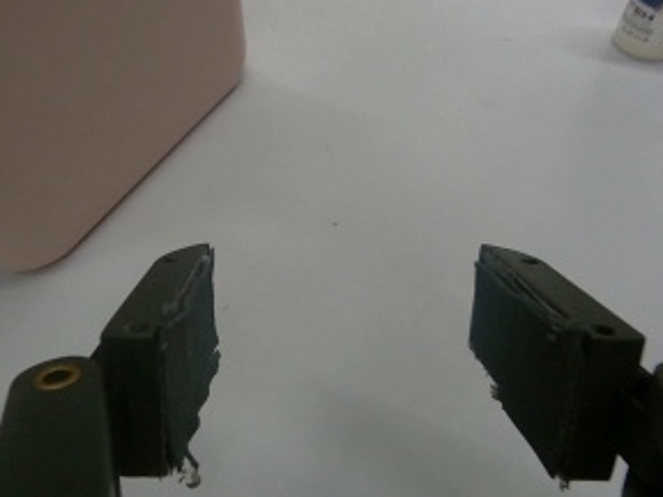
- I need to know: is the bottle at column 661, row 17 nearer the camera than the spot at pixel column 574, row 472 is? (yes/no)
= no
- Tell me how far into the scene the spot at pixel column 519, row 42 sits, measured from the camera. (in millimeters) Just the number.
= 255
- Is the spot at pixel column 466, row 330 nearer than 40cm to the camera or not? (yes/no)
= yes
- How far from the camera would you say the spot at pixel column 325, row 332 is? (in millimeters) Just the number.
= 159
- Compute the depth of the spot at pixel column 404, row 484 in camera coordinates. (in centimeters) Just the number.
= 13.2
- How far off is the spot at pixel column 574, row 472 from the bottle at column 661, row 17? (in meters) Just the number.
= 0.234
